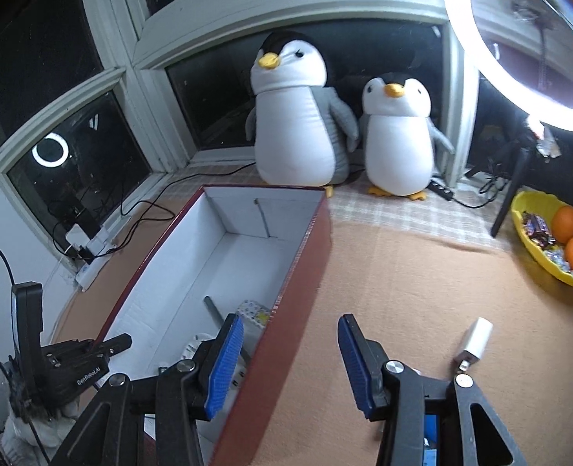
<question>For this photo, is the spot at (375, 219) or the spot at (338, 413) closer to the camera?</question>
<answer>The spot at (338, 413).</answer>
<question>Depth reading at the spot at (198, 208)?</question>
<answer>34.4 cm.</answer>
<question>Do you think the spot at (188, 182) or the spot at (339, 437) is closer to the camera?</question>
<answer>The spot at (339, 437).</answer>
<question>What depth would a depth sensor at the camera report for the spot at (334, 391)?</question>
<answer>21.2 cm.</answer>
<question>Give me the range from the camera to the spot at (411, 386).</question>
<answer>5.8 cm.</answer>
